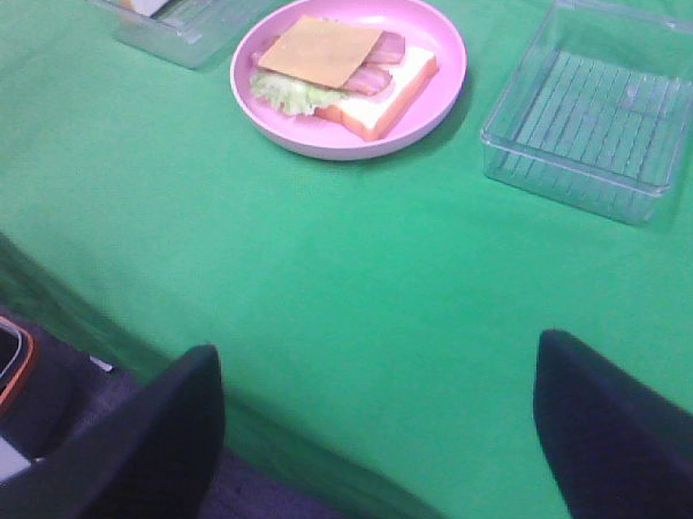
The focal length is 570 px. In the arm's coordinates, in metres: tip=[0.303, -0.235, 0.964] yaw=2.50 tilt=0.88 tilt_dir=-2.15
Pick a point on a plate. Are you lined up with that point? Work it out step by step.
Plate: pixel (315, 137)
Where the gripper would land if lowered straight down: (390, 493)
Gap right in the image ≈ -0.055 m
Gap up in the image ≈ 0.272 m
Image right, in the arm's axes = (cos(yaw), sin(yaw)) = (cos(2.50), sin(2.50)) = (-0.801, 0.598)
Image up, in the arm's axes = (-sin(yaw), cos(yaw)) = (-0.598, -0.801)
Move = gap right × image right + gap up × image up = -0.055 × (-0.801, 0.598) + 0.272 × (-0.598, -0.801) = (-0.119, -0.251) m
Target = tip + move = (0.303, -0.235) + (-0.119, -0.251) = (0.184, -0.486) m
Distance to move = √((-0.119)² + (-0.251)²) = 0.278 m
Lined up (within 0.02 m)? 0.278 ≥ 0.02, so no
